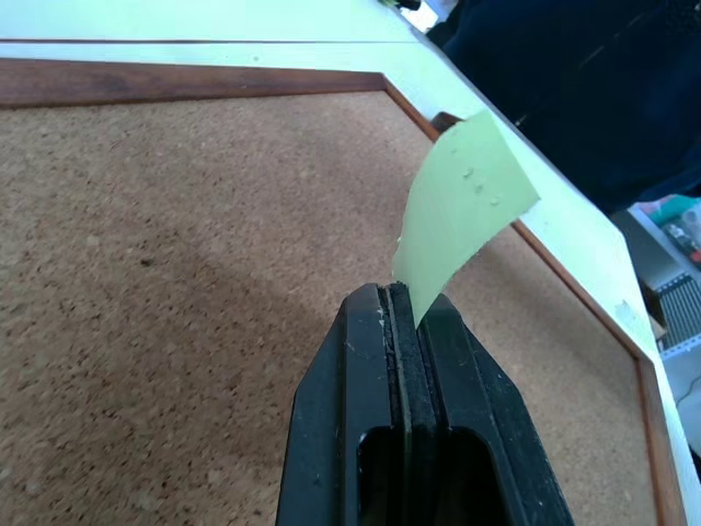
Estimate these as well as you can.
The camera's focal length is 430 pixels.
the depth at the pinched slip @ (461,197), in m? Just the number. Answer: 0.080
What distance is the surface at (71,353) from the camera at, in m? Just the number. Answer: 0.096
I'd like the distance from the camera to the surface at (49,418). Report lengths in m. Just the number. Answer: 0.086
Tell me how far into the scene the surface at (106,305) sits, measured from the camera. Report lengths in m. Just the number. Answer: 0.108
Find the distance between the surface at (185,140) and the camera. Report lengths in m. Just the number. Answer: 0.165
